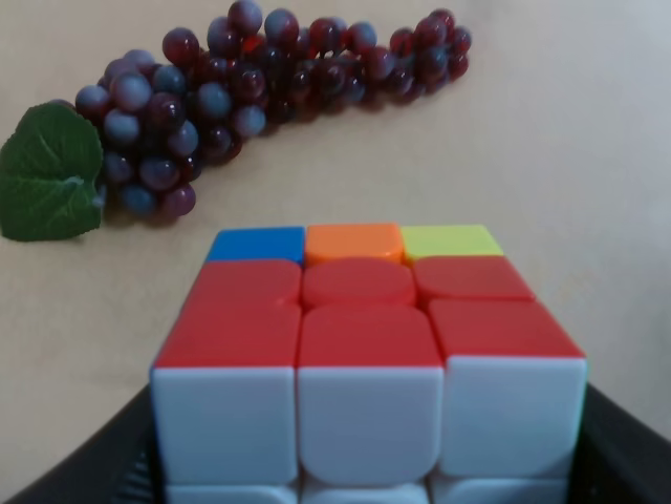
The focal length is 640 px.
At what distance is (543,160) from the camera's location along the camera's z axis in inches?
15.69

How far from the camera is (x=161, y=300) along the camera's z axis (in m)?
0.316

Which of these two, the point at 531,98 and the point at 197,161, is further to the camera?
the point at 531,98

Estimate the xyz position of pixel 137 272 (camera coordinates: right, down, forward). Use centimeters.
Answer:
(-10.0, 1.0, 32.0)

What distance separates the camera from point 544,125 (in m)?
0.411

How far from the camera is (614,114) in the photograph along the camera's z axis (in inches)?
16.80

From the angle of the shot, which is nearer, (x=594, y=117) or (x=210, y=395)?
(x=210, y=395)

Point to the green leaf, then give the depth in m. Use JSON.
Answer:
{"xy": [46, 174], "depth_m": 0.296}

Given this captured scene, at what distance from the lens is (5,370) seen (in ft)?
0.948

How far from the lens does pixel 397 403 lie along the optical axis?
8.0 centimetres

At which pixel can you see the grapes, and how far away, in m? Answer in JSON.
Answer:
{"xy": [273, 84], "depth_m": 0.352}

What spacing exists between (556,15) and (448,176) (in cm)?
17.1

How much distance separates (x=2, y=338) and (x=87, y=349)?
1.47 inches

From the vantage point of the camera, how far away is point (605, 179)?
15.77 inches

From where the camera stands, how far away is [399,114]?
39.4cm

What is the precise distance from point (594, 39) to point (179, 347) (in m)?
0.452

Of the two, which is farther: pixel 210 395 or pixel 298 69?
pixel 298 69

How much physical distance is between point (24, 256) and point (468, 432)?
0.937 feet

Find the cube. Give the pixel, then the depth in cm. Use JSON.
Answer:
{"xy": [368, 356], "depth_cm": 8.1}

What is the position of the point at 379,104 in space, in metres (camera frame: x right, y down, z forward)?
(0.025, -0.091, 0.394)
